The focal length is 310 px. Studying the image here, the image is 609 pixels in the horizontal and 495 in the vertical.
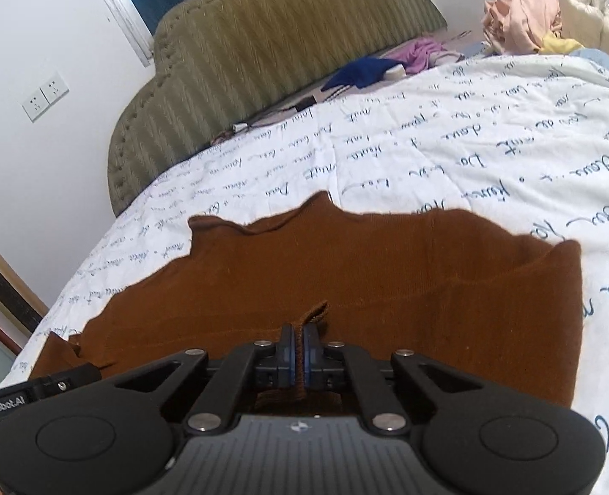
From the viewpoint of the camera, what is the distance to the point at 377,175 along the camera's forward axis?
31.3cm

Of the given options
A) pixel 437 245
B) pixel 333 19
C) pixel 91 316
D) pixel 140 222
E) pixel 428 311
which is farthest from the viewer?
pixel 333 19

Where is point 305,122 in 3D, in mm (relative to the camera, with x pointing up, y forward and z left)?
(213, 509, -2)

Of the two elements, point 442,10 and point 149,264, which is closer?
point 149,264

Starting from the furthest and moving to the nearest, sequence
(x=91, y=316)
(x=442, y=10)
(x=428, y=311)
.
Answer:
(x=442, y=10) > (x=91, y=316) > (x=428, y=311)

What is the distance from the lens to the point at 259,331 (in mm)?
208

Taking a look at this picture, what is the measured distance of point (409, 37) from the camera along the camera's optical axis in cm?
139.2

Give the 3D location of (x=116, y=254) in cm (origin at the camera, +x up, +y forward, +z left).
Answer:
(-1.0, 44.4, 30.2)

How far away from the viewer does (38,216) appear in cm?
79.8

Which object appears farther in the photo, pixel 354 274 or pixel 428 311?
pixel 354 274

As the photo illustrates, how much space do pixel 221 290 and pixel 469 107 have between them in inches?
15.04

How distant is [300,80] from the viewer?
115.9 centimetres

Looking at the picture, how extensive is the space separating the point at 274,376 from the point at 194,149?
108.0 centimetres

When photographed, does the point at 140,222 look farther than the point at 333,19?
No

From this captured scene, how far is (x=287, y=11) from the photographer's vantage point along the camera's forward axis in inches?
40.38

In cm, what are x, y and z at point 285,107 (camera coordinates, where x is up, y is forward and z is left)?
(51.3, 107.6, 6.7)

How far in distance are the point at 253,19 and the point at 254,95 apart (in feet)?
1.061

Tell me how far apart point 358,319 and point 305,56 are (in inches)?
49.84

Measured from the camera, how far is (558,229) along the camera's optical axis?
16.5cm

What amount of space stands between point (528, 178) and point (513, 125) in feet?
0.397

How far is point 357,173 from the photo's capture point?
333 mm

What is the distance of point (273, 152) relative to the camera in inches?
19.58

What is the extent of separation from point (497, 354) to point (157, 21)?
4.388 ft
